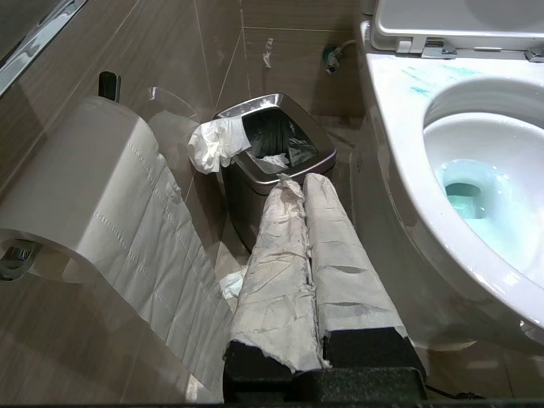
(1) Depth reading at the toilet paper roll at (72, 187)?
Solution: Approximately 20.0 centimetres.
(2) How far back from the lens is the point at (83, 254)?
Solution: Approximately 18.8 centimetres.
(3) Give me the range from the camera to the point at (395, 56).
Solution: Approximately 61.8 centimetres.
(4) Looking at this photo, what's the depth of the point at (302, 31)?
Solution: Approximately 98.9 centimetres.
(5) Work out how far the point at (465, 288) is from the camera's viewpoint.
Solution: Approximately 39.0 centimetres.
